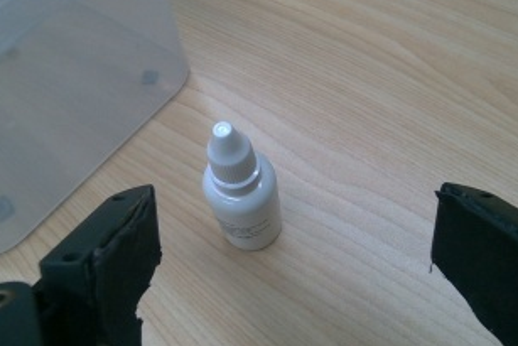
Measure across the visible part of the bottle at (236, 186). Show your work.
True size ≈ 3.0 cm
Endpoints: (207, 201), (275, 169)
Apparent size = √((275 − 207)² + (201 − 169)²) = 75 px
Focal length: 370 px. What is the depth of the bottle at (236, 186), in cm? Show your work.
Distance from the camera = focal length × true size / apparent size = 370 × 3.0 / 75 = 14.8 cm
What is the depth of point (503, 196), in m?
0.19
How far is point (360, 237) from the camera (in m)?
0.18
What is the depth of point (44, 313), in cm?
6.1
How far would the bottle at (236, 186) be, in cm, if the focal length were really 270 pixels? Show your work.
Distance from the camera = focal length × true size / apparent size = 270 × 3.0 / 75 = 10.8 cm
